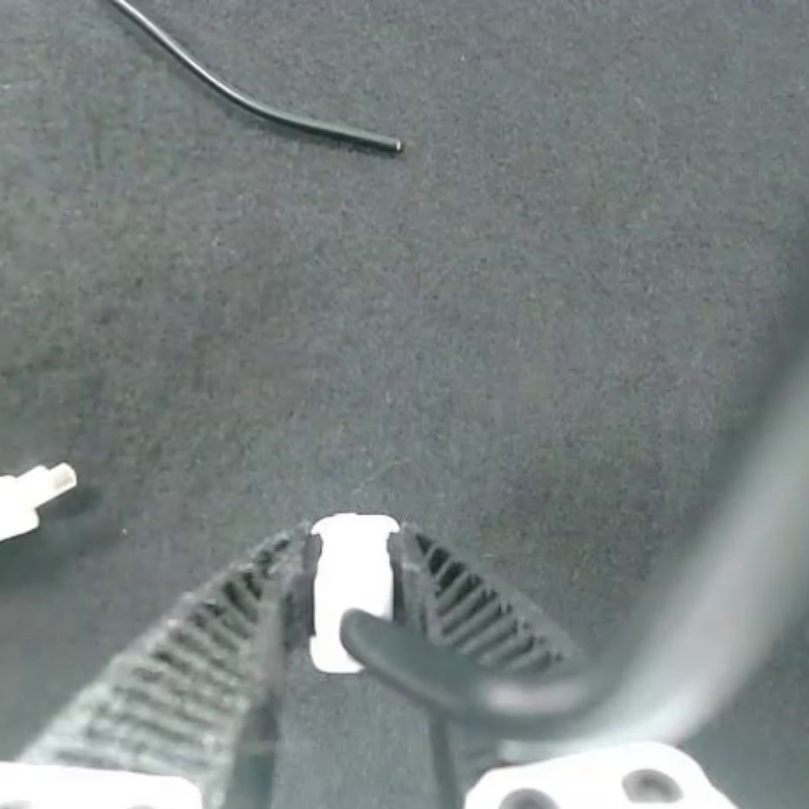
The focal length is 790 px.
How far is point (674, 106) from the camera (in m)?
0.217
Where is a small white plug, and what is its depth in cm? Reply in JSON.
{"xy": [355, 566], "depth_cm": 11.9}
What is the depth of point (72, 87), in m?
0.213
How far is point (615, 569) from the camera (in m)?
0.192
